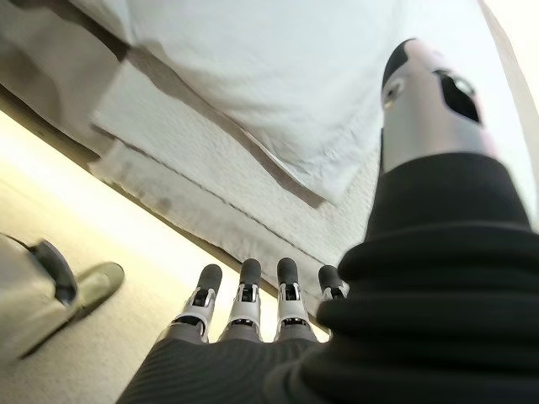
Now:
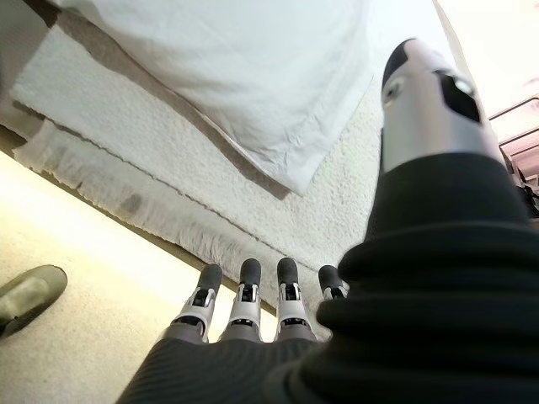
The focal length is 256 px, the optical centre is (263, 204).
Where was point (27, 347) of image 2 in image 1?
[90, 333]
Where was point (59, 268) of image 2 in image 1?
[118, 265]
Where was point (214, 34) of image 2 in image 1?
[259, 63]
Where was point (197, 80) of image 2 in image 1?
[242, 102]
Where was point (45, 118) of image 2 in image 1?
[115, 138]
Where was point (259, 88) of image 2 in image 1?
[298, 107]
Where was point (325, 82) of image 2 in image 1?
[361, 98]
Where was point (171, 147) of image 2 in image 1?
[218, 162]
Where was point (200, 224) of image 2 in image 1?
[240, 230]
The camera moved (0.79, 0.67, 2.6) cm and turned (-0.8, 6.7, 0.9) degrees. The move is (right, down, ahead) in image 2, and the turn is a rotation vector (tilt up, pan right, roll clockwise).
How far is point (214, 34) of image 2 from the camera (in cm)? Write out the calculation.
Same point in image 1: (259, 63)
Lens distortion: small
Without the rotation = (259, 63) rotated by (0.8, -6.7, -0.9) degrees = (226, 57)
Shift in y = 57 - 34 = 23 px
Pixels from centre = 57 - 204 = -147 px
Depth = (focal length · move down - pixels from centre · move ahead) / shift = (256 · 0.67 - (-147) · 2.6) / 23 = (171.52 - (-382.2)) / 23 = 553.72 / 23 = 24.1 cm
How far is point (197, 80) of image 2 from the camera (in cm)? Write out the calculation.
Same point in image 1: (242, 102)
Lens distortion: small
Without the rotation = (242, 102) rotated by (0.8, -6.7, -0.9) degrees = (210, 97)
Shift in y = 97 - 80 = 17 px
Pixels from centre = 97 - 204 = -107 px
Depth = (focal length · move down - pixels from centre · move ahead) / shift = (256 · 0.67 - (-107) · 2.6) / 17 = (171.52 - (-278.2)) / 17 = 449.72 / 17 = 26.5 cm
